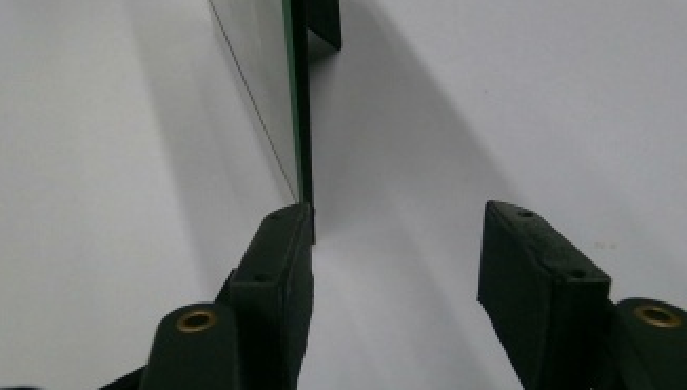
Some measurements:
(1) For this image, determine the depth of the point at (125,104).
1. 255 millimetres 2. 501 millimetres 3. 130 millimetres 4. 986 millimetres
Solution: 1
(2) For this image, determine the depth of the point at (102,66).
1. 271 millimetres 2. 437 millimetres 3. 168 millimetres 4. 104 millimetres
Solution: 1
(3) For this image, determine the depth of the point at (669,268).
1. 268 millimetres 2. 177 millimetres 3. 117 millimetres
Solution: 2
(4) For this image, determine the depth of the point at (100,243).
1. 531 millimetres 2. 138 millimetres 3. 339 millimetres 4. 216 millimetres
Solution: 4
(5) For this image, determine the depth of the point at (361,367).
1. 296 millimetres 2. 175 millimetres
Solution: 2
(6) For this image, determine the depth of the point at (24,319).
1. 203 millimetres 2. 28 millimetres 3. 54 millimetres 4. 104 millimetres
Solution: 1
